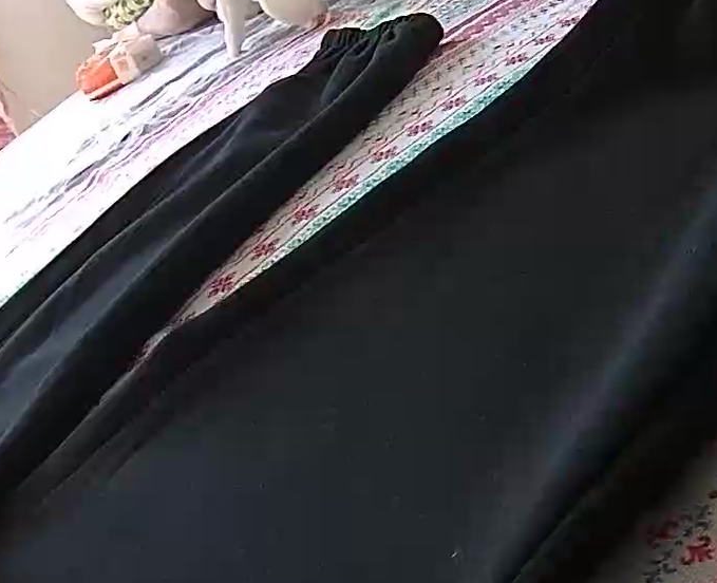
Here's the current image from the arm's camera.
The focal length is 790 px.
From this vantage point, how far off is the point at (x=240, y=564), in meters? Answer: Close to 0.205 m.
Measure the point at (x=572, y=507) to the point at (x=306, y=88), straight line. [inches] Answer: Somewhere around 18.1 in.
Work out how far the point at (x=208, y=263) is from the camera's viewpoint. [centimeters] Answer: 40.1 cm.
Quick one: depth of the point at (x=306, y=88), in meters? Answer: That's 0.562 m.
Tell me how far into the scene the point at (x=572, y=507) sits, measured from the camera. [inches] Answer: Its depth is about 6.0 in.
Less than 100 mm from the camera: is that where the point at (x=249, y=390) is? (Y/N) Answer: N
